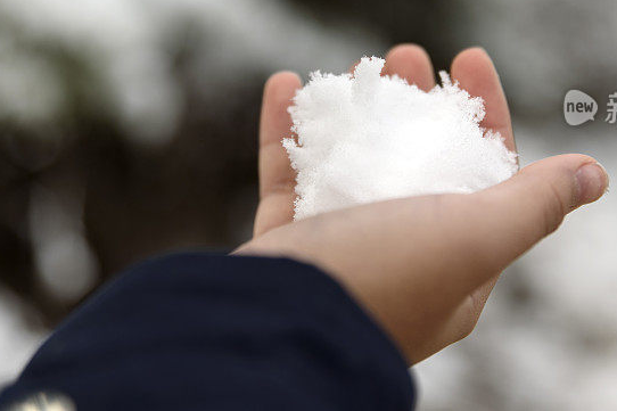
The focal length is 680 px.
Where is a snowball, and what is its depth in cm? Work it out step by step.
Location: (387, 141)
Edges: (285, 139), (515, 155)
Apparent span = √((515 - 285)² + (155 - 139)²) = 231 px
Physical span ≈ 8.0 cm
Depth = focal length · physical span / apparent span = 680 · 8.0 / 231 = 23.5 cm
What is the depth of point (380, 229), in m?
0.177
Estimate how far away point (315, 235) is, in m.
0.178
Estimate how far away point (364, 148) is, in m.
0.229
